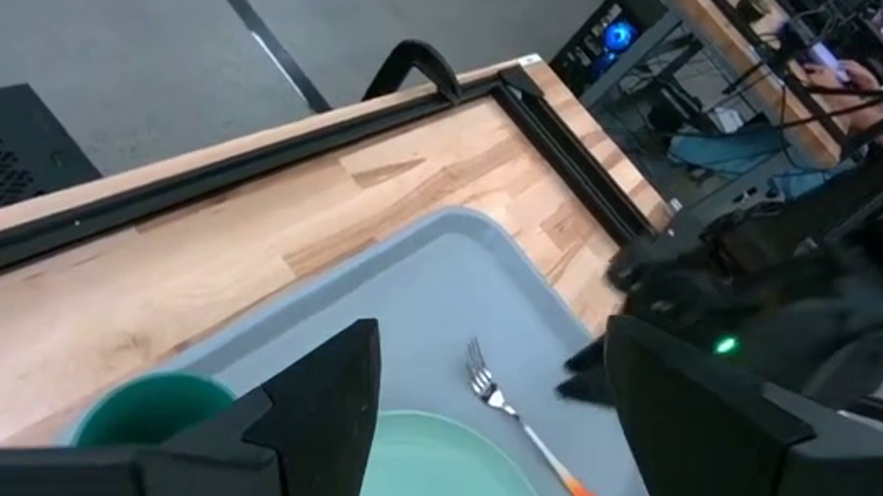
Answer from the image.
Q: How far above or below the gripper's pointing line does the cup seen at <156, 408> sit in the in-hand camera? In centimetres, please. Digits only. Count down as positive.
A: 11.9
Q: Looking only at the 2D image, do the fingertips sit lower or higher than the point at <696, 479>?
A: higher
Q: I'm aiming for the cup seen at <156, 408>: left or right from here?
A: left
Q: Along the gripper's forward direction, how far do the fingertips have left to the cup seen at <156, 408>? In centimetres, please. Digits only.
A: 13.6
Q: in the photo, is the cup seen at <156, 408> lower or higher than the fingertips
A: lower
